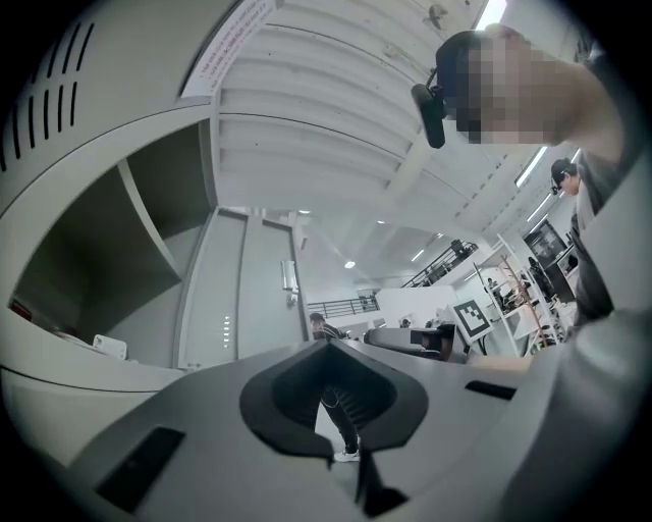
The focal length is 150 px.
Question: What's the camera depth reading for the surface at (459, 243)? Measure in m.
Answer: ~5.04 m

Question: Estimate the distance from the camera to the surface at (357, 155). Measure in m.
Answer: ~1.35 m

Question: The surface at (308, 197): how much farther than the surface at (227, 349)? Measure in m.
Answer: ~1.16 m

